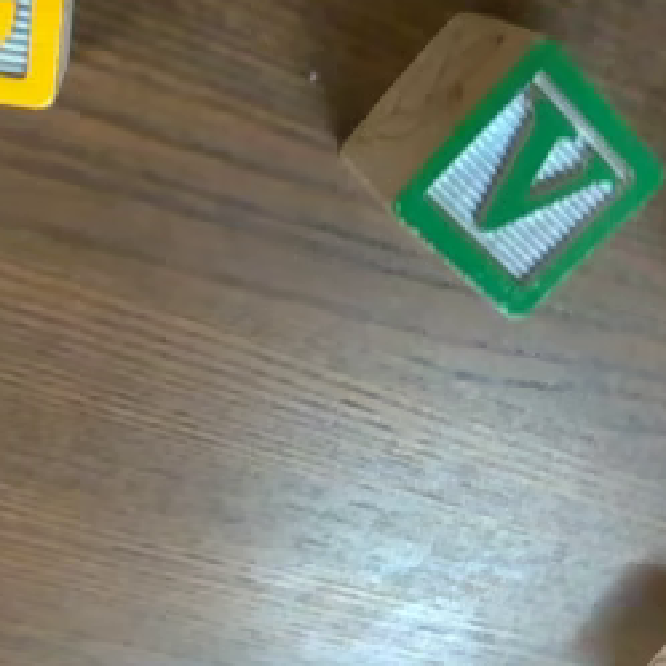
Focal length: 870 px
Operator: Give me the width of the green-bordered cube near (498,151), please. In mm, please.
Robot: about 39 millimetres
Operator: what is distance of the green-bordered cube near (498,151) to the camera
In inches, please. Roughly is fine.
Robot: about 5 inches
